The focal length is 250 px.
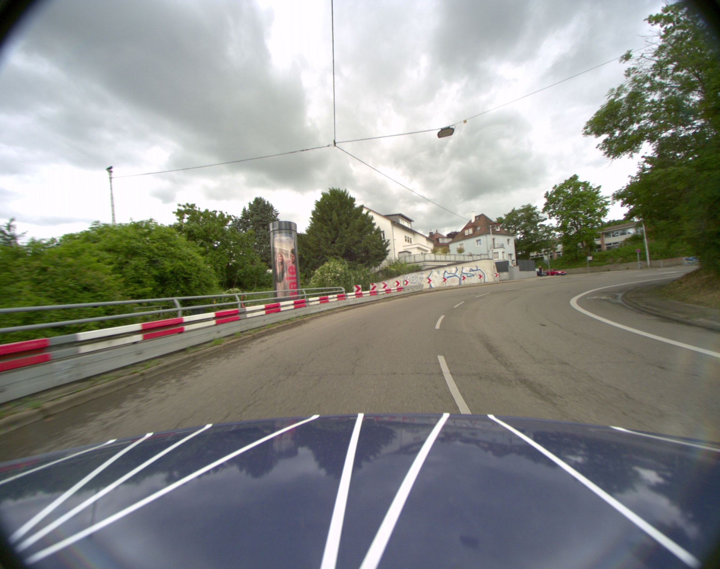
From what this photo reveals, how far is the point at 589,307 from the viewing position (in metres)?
12.9

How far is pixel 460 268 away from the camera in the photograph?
34165 millimetres

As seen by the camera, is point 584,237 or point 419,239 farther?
point 584,237

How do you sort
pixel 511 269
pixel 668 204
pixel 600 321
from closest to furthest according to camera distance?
pixel 600 321, pixel 668 204, pixel 511 269

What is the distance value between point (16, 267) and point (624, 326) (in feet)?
59.2

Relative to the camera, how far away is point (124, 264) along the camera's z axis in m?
10.9

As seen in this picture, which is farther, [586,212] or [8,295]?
[586,212]

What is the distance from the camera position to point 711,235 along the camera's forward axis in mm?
10154

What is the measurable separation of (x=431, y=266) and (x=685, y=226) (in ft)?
72.7

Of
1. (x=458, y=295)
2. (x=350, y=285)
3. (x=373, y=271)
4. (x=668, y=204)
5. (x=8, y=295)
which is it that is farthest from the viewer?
(x=373, y=271)

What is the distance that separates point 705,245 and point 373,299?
15995 millimetres

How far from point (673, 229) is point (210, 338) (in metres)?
18.5

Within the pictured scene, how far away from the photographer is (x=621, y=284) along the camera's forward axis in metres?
21.6

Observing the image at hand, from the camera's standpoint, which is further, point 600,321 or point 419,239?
point 419,239

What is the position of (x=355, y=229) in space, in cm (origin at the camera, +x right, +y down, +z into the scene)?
(-56, -615, 2668)

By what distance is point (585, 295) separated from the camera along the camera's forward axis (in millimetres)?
17085

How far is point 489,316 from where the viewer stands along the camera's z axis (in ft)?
37.7

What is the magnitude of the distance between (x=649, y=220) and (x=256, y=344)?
2178 cm

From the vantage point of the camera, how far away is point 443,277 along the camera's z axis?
3238cm

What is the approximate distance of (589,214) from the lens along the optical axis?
49.1m

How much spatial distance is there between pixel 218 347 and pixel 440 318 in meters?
8.65

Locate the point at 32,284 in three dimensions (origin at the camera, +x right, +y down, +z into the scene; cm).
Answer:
(-853, -8, 656)

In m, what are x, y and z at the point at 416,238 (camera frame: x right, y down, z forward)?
(9.10, -8.05, 41.72)
